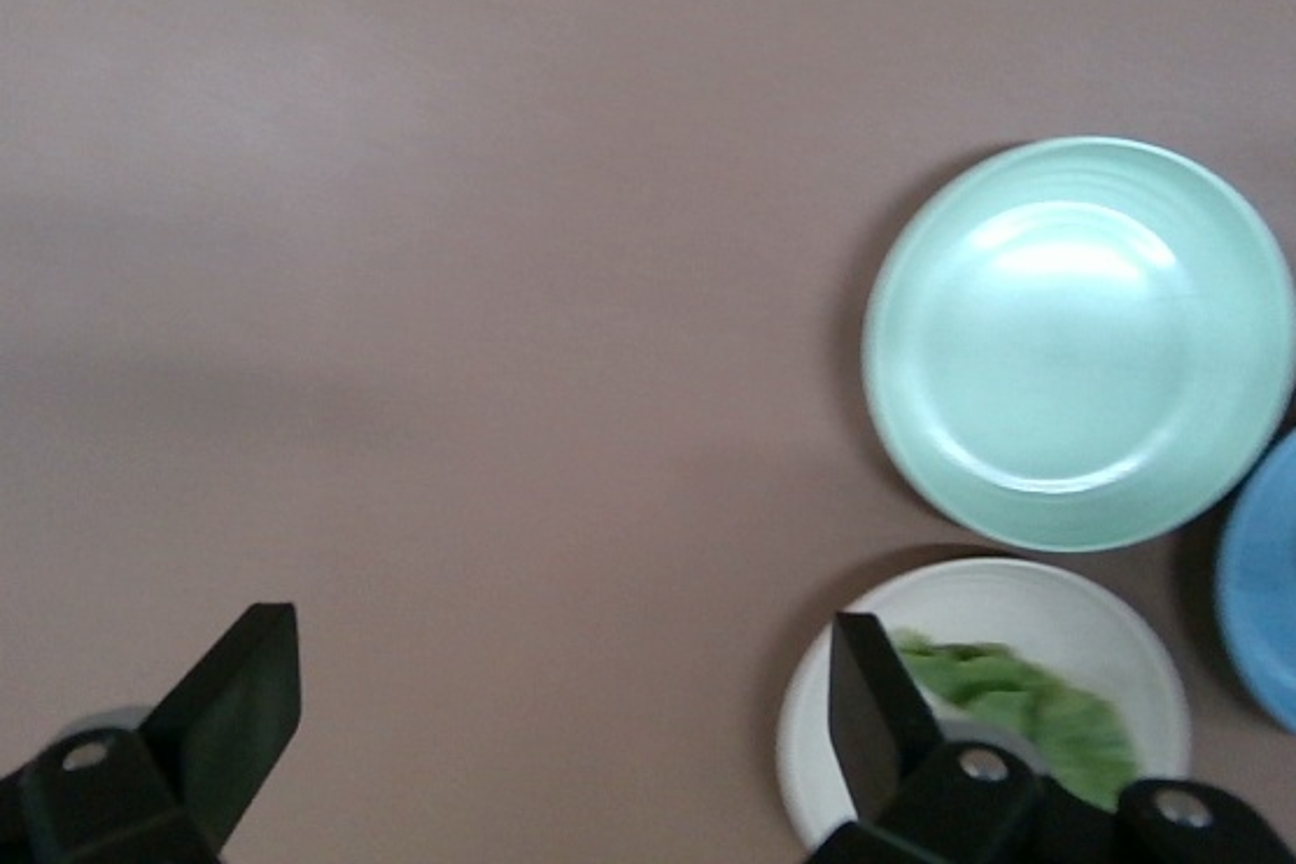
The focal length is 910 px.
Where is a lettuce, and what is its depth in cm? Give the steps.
Location: (1026, 706)
Edge pixels: (1000, 730), (1044, 667)
Size in pixels = sqrt((1044 - 1000)**2 + (730 - 667)**2) = 77 px
Physical size ~ 3.9 cm
Distance = focal length * physical size / size in pixels = 910 * 3.9 / 77 = 46.1 cm
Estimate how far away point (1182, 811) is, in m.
0.09
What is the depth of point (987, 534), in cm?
43.8
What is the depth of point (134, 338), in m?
0.46
